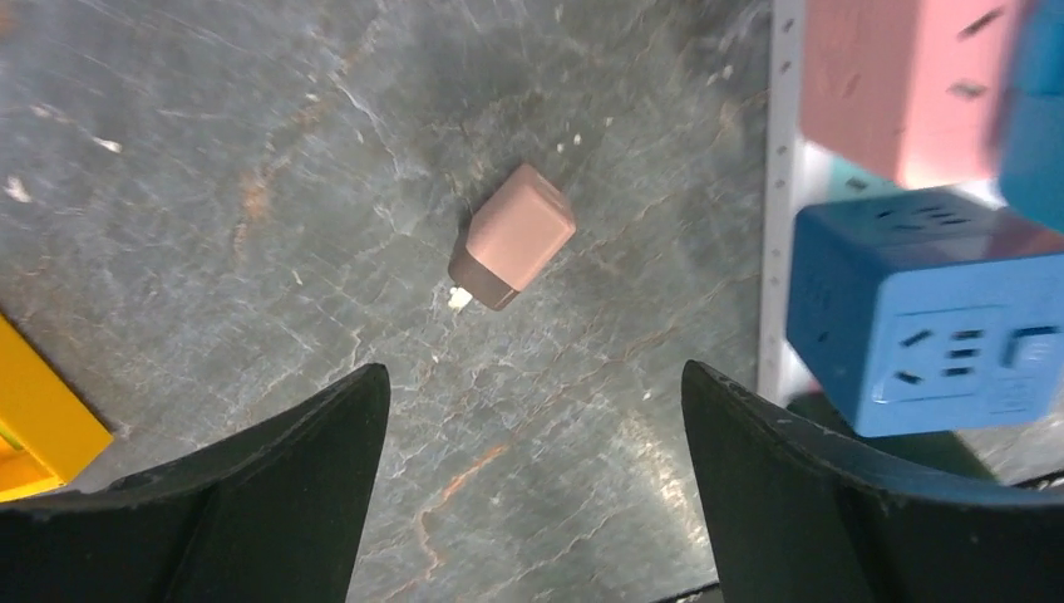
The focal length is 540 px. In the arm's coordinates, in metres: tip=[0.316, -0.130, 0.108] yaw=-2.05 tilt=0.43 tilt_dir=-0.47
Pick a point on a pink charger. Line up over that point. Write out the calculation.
Pink charger: pixel (906, 57)
Where the gripper would land: (535, 288)
Error right in the picture: about 0.086 m
Error up in the picture: about 0.078 m
Picture right, in the arm's axes = (cos(yaw), sin(yaw)) = (cos(-2.05), sin(-2.05)) = (-0.461, -0.887)
Picture up, in the arm's axes = (-sin(yaw), cos(yaw)) = (0.887, -0.461)
Move = error right * picture right + error up * picture up = 0.086 * (-0.461, -0.887) + 0.078 * (0.887, -0.461) = (0.030, -0.112) m
New position = tip + move = (0.316, -0.130) + (0.030, -0.112) = (0.346, -0.242) m
Distance to move = sqrt(0.030^2 + (-0.112)^2) = 0.116 m
Lined up already (within 0.02 m)? 0.116 >= 0.02, so no
